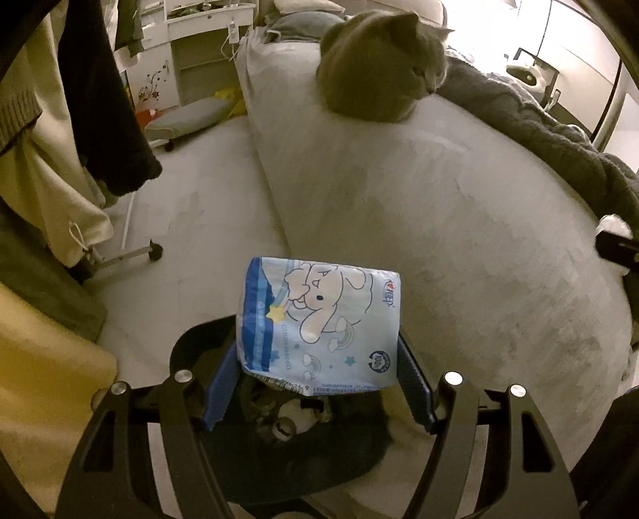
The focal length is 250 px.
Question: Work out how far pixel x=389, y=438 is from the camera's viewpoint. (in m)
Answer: 0.207

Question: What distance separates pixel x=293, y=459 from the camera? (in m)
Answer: 0.372

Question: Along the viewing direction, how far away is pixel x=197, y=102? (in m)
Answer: 1.029

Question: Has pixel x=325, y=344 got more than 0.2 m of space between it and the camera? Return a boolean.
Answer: false

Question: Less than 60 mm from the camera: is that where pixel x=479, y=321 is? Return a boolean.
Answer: false

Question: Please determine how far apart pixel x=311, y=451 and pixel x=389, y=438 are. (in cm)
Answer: 26.8

